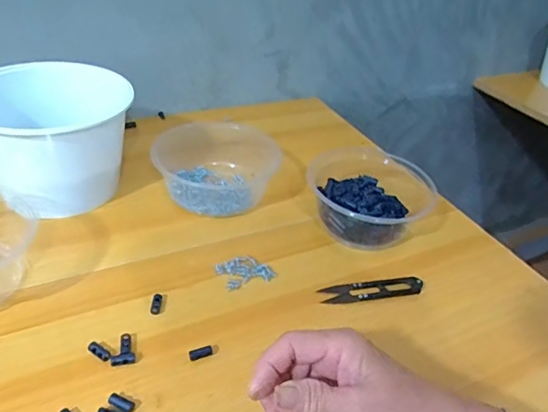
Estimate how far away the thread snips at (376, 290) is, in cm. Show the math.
Edge pixels: (318, 293), (422, 280)
True size ≈ 9.9 cm
Size in pixels = √((422 − 318)² + (293 − 280)²) = 105 px
Focal length ≈ 480 px
Depth = focal length × true size / size in pixels = 480 × 9.9 / 105 = 45.3 cm
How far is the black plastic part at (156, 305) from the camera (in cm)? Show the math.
Edge pixels: (159, 293), (154, 315)
True size ≈ 1.9 cm
Size in pixels = √((159 − 154)² + (315 − 293)²) = 23 px
Depth = focal length × true size / size in pixels = 480 × 1.9 / 23 = 39.7 cm
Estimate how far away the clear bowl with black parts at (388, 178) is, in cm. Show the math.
Edge pixels: (310, 187), (436, 187)
True size ≈ 14.3 cm
Size in pixels = 436 − 310 = 126 px
Depth = focal length × true size / size in pixels = 480 × 14.3 / 126 = 54.5 cm
